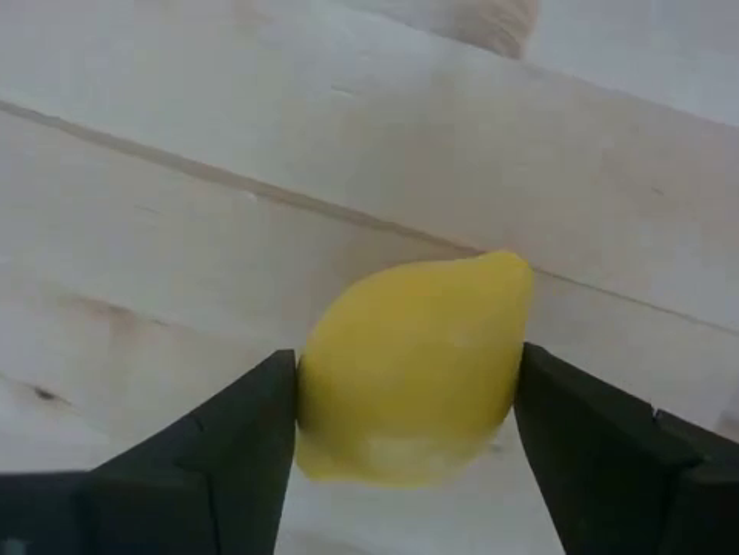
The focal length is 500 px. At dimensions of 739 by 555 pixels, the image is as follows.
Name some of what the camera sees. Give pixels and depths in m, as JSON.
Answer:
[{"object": "yellow lemon", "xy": [410, 367], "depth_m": 0.089}]

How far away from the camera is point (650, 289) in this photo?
4.79 inches

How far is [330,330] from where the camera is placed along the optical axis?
95 mm

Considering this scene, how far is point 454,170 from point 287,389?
0.209 ft

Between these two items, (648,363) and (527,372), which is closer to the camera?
(527,372)

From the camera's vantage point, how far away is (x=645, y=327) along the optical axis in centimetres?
12.4

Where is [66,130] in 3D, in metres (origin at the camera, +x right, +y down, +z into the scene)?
(-0.075, -0.037, 0.122)

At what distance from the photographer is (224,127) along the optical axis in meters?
0.119

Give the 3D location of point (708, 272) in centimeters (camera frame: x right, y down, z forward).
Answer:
(8.1, -0.1, 12.0)

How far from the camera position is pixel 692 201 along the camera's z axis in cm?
11.6

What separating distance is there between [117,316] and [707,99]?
15.2 cm

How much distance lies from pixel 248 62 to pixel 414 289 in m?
0.067

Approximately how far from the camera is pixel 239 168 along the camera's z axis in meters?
0.122

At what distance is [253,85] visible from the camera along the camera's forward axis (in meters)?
0.117

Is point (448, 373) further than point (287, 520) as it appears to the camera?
No

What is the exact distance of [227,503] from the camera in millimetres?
64

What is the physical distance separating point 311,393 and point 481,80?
7.8cm
